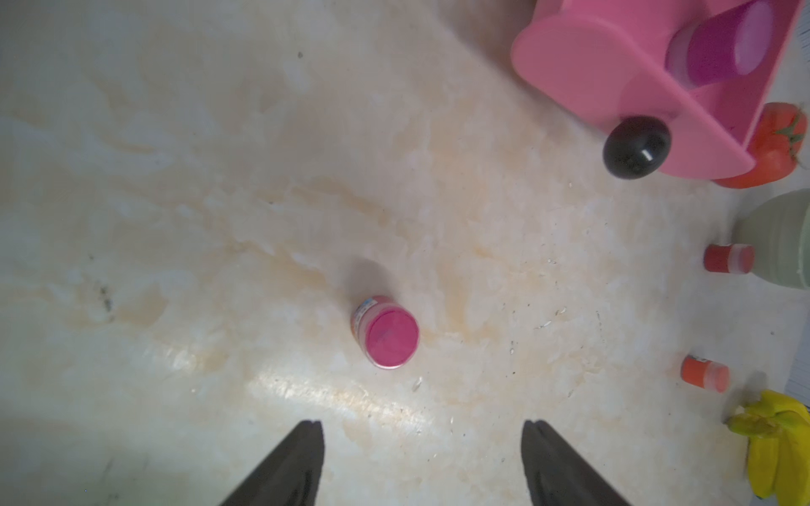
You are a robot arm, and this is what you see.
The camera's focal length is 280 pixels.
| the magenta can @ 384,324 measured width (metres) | 0.04 |
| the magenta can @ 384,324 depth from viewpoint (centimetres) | 15 |
